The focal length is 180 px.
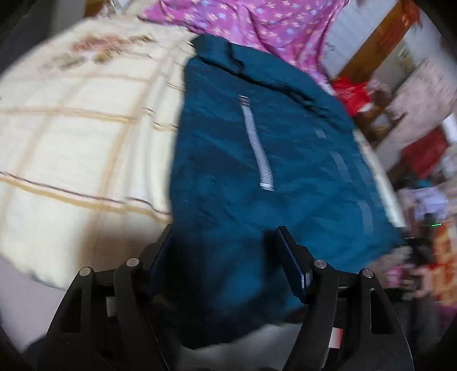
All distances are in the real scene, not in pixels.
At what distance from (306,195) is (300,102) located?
0.287 m

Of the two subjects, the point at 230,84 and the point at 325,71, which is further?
the point at 325,71

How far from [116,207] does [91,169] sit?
4.5 centimetres

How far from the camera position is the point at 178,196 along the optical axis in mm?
134

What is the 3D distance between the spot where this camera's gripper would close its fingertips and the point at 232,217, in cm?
1.3

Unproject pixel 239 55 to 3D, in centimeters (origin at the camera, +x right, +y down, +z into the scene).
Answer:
(2.8, -27.5, 29.4)

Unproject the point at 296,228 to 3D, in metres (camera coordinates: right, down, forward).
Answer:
(0.061, 0.037, 0.143)

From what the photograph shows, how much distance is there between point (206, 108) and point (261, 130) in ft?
0.244

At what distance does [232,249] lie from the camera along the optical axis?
116 mm

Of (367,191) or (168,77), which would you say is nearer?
(168,77)

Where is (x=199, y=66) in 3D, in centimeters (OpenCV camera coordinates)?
(-4.7, -20.7, 24.9)

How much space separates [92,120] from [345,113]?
25.94 inches

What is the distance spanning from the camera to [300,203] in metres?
0.163

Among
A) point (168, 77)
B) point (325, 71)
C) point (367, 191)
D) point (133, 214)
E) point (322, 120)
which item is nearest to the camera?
point (133, 214)

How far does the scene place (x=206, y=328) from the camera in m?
0.084

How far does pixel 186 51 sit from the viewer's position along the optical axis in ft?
1.110

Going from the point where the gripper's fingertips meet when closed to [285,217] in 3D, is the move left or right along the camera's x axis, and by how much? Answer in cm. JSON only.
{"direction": "right", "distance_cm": 5.2}

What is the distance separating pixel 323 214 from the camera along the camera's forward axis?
16.5cm

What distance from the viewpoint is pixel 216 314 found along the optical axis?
91mm

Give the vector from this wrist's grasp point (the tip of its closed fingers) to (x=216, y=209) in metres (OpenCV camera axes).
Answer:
(-0.008, -0.018, 0.001)

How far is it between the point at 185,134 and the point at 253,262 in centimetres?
13.0

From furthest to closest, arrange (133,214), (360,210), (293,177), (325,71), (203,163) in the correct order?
(325,71), (360,210), (293,177), (203,163), (133,214)

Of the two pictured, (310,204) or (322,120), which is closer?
(310,204)

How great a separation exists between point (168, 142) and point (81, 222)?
11.7 cm

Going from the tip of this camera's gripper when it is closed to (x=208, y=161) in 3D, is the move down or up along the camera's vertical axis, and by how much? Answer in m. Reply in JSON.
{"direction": "up", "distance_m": 0.057}

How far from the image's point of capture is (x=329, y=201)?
0.602 ft

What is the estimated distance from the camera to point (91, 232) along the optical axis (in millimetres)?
101
